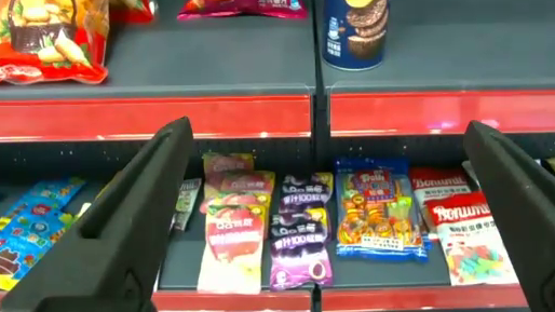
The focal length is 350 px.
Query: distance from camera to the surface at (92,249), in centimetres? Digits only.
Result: 7.7
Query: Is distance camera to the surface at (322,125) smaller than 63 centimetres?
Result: Yes.
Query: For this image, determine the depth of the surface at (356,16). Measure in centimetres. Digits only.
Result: 31.0
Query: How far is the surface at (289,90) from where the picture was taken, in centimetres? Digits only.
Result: 32.4
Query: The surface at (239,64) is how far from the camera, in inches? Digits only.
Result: 14.4
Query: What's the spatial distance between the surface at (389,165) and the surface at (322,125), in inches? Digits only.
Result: 17.8
